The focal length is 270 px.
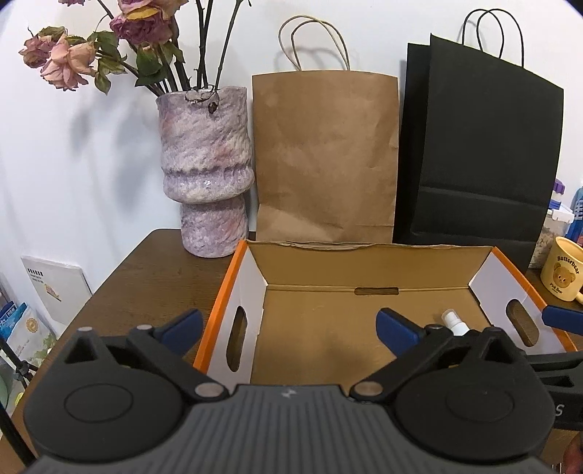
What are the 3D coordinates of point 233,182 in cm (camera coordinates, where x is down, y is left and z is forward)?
(-7.9, 7.5, 34.7)

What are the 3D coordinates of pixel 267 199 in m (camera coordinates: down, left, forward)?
(-0.067, 0.035, 0.414)

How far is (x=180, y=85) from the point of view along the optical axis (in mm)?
313

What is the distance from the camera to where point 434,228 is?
1.110 feet

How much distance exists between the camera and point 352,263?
12.50 inches

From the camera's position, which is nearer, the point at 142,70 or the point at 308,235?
the point at 142,70

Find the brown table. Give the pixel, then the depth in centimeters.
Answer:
(153,278), 35.7 centimeters

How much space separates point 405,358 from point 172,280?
0.35 meters

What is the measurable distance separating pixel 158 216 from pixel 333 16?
49.1cm

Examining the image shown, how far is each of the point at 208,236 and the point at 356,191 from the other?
0.22 metres

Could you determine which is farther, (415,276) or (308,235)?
(308,235)

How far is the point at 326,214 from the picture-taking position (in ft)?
1.28

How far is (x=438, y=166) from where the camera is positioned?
29.9 centimetres

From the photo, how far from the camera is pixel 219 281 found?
35.7 cm

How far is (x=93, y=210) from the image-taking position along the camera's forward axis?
525 millimetres

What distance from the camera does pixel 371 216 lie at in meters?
0.38

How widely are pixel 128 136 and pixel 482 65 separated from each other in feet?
1.97

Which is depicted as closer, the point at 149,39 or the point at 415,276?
the point at 149,39
